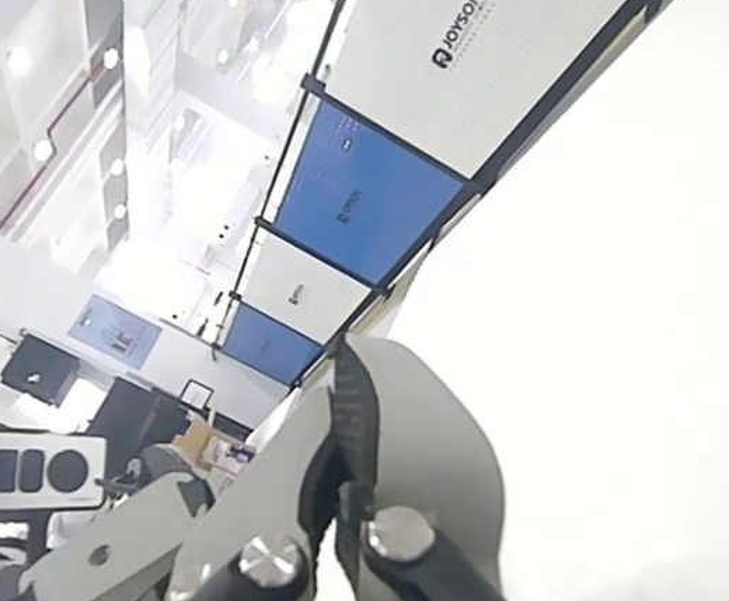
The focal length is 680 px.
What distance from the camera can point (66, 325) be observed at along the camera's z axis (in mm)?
5472

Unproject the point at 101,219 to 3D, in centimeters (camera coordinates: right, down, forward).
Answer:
(-315.3, -93.8, 782.7)

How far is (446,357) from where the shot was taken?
1.715 feet

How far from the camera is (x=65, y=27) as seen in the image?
7.44 metres

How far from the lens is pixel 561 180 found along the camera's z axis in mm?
495

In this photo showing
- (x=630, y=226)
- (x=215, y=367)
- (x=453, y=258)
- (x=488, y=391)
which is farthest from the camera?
(x=215, y=367)

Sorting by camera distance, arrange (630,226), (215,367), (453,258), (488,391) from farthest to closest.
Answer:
1. (215,367)
2. (453,258)
3. (488,391)
4. (630,226)

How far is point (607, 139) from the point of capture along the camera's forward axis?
45.4 centimetres

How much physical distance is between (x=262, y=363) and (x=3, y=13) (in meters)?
4.50

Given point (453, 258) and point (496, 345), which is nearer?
point (496, 345)

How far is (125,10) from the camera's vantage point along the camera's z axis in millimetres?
7885

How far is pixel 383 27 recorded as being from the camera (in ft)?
9.46

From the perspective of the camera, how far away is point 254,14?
320.96 inches

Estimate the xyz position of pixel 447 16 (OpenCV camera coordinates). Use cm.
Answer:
(34.9, -111.5, 275.0)

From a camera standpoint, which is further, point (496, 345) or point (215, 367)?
point (215, 367)

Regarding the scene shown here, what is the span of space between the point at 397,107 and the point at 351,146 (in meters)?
0.41

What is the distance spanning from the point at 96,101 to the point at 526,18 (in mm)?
6713

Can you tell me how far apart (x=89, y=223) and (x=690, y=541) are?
27.383 ft

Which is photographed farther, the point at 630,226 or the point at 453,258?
the point at 453,258

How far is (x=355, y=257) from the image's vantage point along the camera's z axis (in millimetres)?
4356

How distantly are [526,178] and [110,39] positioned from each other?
8724mm

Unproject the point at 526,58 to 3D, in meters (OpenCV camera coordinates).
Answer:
(0.683, -0.970, 2.802)

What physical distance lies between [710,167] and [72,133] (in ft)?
28.15
